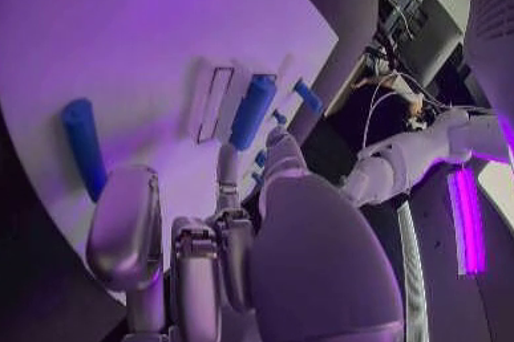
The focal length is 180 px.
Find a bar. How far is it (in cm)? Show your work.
Location: (251, 112)
Endpoints: (240, 106), (264, 117)
Size in the image = sqrt((264 - 240)**2 + (117 - 106)**2) = 26 px
Physical size ~ 2.2 cm
Distance from the camera = focal length * physical size / size in the image = 180 * 2.2 / 26 = 15.2 cm
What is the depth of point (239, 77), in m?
0.118
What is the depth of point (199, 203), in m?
0.245
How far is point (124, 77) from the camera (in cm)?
6.5
